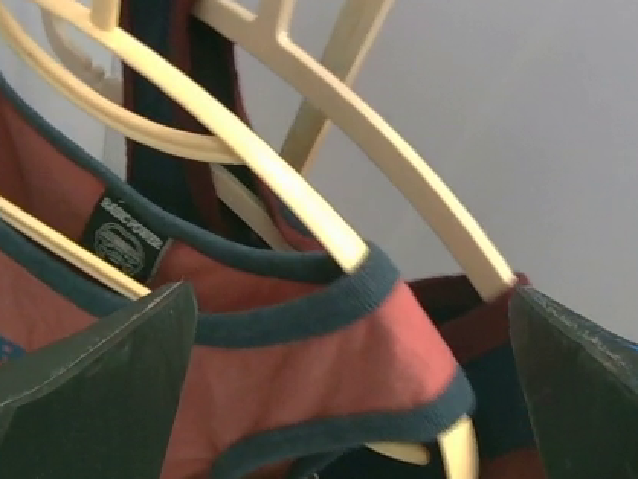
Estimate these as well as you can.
<question>From where this photo was taken, how far away is the spot at pixel (551, 328)?
(A) 11.7 cm
(B) 5.7 cm
(C) 2.8 cm
(D) 24.0 cm</question>
<answer>A</answer>
<question>Of the spot at pixel (103, 369) and the spot at pixel (267, 421), which is a longer way from the camera?
(A) the spot at pixel (267, 421)
(B) the spot at pixel (103, 369)</question>
<answer>A</answer>
<question>Find the distance between the spot at pixel (331, 400) and the camera.
(A) 40.6 cm
(B) 21.3 cm
(C) 77.5 cm
(D) 11.2 cm</question>
<answer>B</answer>
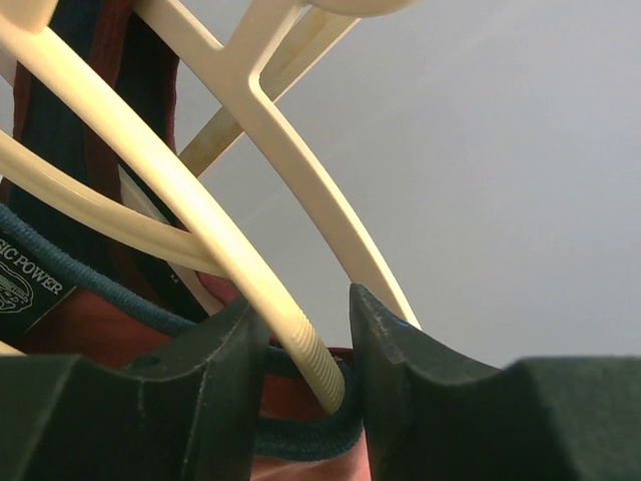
<question>From where this photo was taken, how far away is the spot at pixel (570, 139)?
(A) 60.9 cm
(B) 39.0 cm</question>
<answer>B</answer>
<question>Of the spot at pixel (568, 59) and the spot at pixel (405, 353), which is a longer way from the camera?
(A) the spot at pixel (405, 353)
(B) the spot at pixel (568, 59)</question>
<answer>B</answer>
<question>Find the distance between the spot at pixel (189, 119) and the camera.
(A) 6.3 cm
(B) 24.5 cm
(C) 12.4 cm
(D) 48.1 cm</question>
<answer>D</answer>
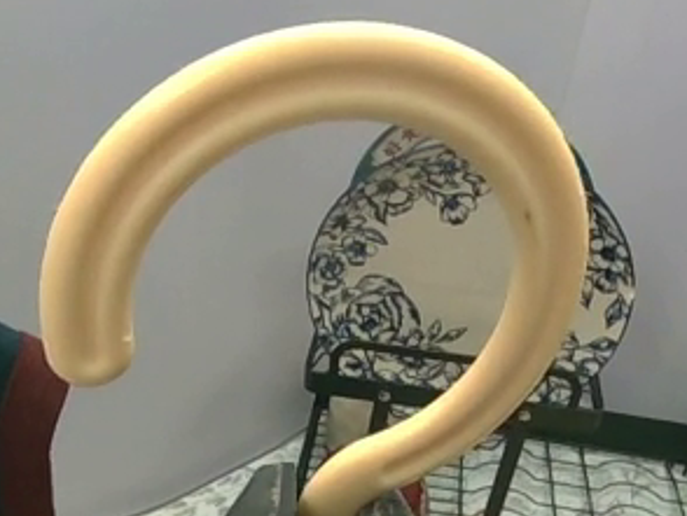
<question>From where this photo was taken, how far away is the spot at pixel (552, 332)?
(A) 11.7 cm
(B) 19.1 cm</question>
<answer>A</answer>
<question>Of the spot at pixel (433, 356) and the spot at pixel (54, 295), which is a longer way from the camera?
(A) the spot at pixel (54, 295)
(B) the spot at pixel (433, 356)</question>
<answer>B</answer>
<question>Find the distance between the spot at pixel (482, 360) and the camera.
(A) 22.3 cm
(B) 12.3 cm</question>
<answer>B</answer>
